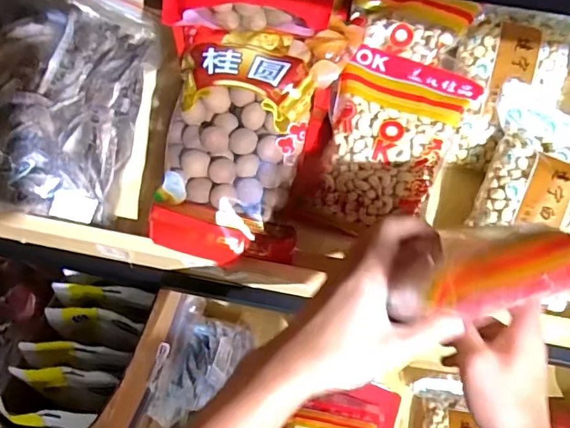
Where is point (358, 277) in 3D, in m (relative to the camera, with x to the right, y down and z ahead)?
(0.052, 0.044, 0.354)

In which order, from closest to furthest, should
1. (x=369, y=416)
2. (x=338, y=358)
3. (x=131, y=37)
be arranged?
(x=338, y=358), (x=131, y=37), (x=369, y=416)

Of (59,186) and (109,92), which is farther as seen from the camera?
(109,92)

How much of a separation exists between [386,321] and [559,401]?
2.112 ft

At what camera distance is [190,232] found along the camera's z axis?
0.496 metres

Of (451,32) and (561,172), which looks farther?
(451,32)

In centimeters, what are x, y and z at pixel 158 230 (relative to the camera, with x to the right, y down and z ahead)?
(-12.6, 1.7, 50.3)

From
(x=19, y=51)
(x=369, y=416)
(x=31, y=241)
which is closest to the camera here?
(x=19, y=51)

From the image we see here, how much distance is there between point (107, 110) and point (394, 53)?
313mm

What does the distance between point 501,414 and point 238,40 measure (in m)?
0.408

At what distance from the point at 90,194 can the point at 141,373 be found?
0.729 feet

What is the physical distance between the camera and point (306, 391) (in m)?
0.350

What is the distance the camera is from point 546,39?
1.839ft

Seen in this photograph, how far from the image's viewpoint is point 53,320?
661 mm

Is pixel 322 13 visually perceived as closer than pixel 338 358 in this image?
No

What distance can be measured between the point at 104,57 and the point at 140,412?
0.429m

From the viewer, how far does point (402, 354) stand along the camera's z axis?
36.2 cm

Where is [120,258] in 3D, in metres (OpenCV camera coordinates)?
(-0.171, 0.046, 0.525)

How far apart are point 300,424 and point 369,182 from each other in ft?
1.390

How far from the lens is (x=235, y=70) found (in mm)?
491

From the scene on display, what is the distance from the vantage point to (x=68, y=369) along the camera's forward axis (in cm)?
60.6

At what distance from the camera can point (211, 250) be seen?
1.610 feet

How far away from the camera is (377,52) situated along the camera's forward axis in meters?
0.546
